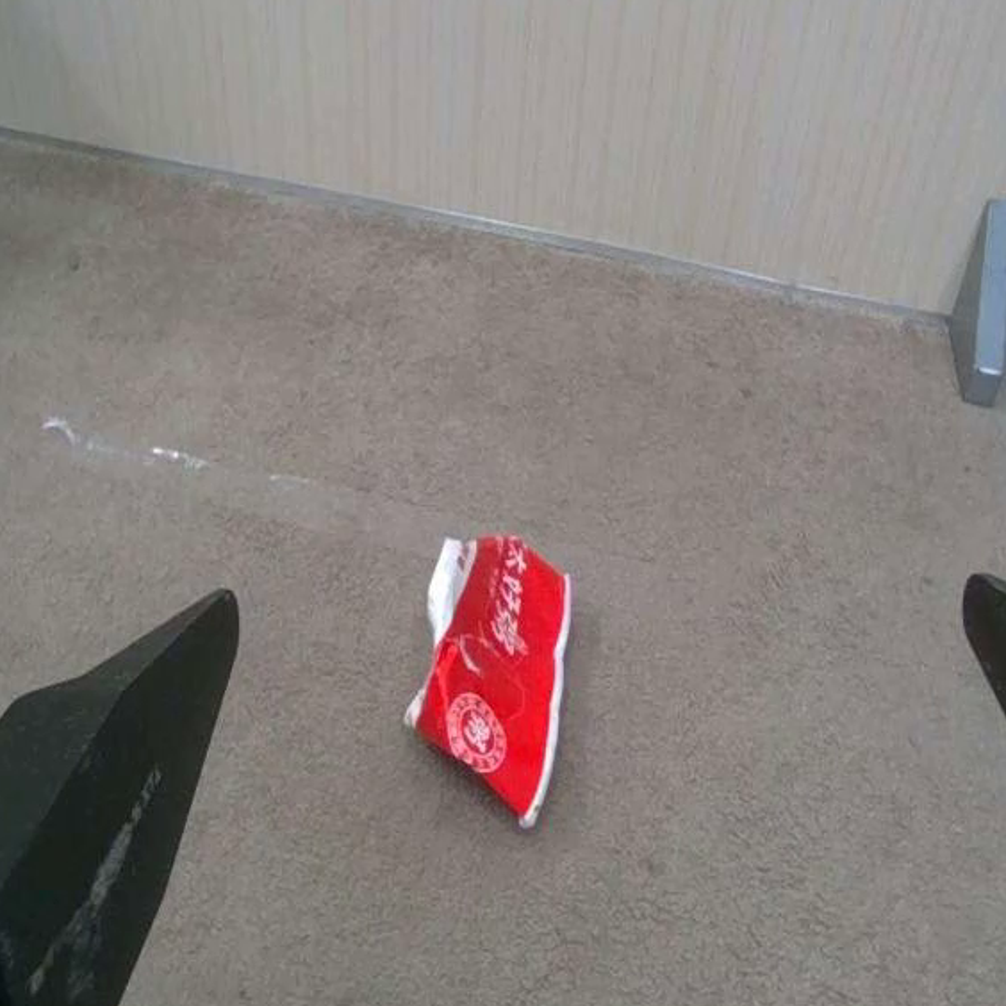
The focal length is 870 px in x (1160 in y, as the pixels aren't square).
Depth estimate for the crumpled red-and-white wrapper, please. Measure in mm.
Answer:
That's 535 mm.
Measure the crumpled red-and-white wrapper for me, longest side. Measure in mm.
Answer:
That's around 151 mm.
